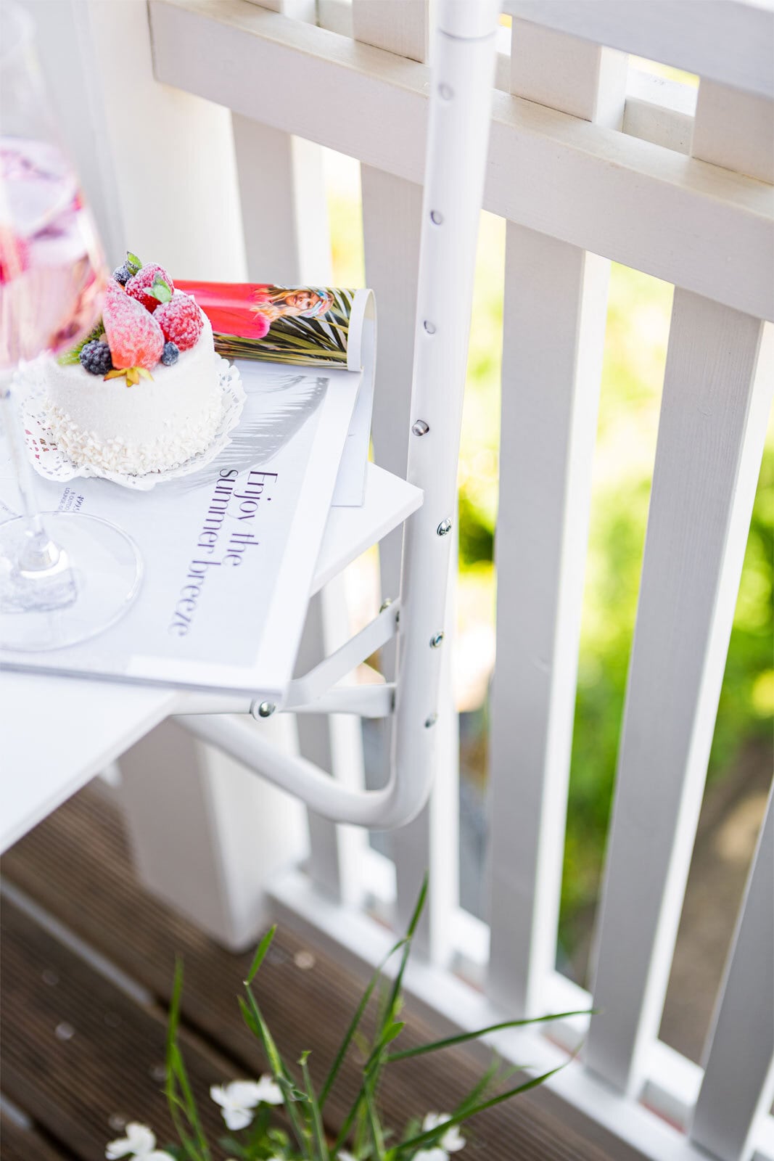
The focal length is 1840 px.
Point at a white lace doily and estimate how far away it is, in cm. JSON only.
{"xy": [70, 470], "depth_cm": 94.6}
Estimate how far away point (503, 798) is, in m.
1.346
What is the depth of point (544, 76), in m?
0.956
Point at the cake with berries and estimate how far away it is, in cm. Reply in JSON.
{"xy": [138, 380], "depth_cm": 90.9}
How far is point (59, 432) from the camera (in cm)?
93.9
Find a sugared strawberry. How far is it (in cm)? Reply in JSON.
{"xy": [130, 330], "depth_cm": 90.0}
